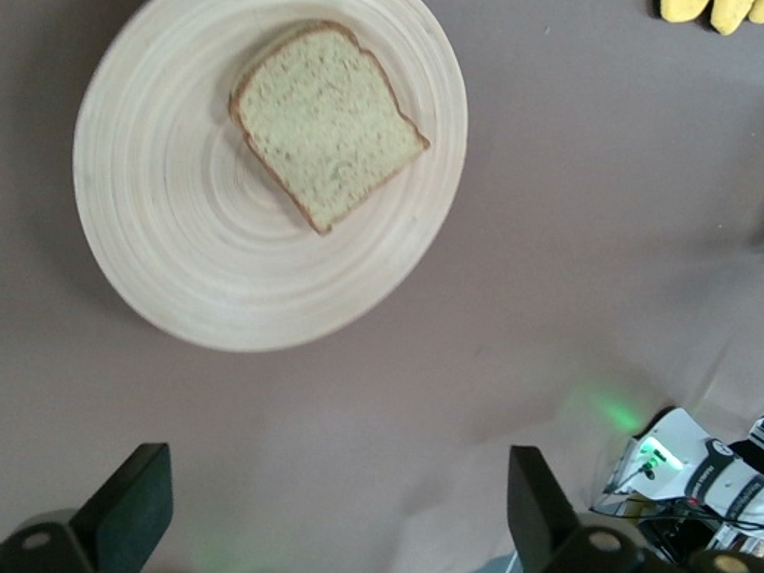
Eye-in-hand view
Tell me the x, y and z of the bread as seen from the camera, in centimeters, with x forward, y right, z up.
(40.4, -4.3, 11.4)
